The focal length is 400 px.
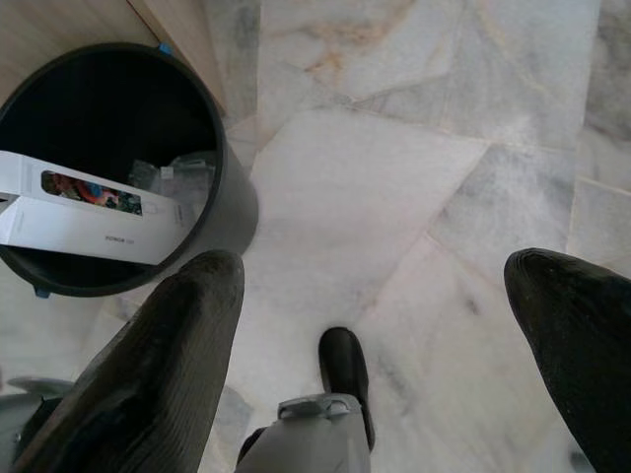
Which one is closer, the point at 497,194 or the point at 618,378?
the point at 618,378

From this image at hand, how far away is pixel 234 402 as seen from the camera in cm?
64.2

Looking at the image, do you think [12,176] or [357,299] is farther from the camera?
[357,299]

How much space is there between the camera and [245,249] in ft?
2.19

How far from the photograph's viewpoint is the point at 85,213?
472 millimetres

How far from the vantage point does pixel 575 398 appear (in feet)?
0.25

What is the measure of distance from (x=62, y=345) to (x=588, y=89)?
990mm

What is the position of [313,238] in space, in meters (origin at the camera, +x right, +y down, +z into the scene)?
(-0.003, 0.013, 0.664)

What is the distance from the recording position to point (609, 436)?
0.219ft

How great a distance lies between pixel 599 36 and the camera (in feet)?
2.09

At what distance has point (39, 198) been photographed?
0.43m

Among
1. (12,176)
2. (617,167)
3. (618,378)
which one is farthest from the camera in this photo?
(617,167)

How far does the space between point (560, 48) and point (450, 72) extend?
17.7cm

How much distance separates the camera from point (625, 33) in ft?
2.08

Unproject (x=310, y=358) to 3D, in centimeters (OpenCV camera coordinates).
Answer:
(-0.8, 20.5, 63.8)

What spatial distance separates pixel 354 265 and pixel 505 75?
0.40 meters

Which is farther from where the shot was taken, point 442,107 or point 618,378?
point 442,107

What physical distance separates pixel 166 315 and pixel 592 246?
704 mm

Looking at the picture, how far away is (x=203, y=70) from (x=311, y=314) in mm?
424

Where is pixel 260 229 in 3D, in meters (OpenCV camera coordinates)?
(-0.092, -0.003, 0.675)

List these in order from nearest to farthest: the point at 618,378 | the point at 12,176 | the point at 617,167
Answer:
1. the point at 618,378
2. the point at 12,176
3. the point at 617,167

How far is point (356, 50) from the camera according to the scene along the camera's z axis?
694 mm

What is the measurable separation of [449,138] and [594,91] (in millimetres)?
236
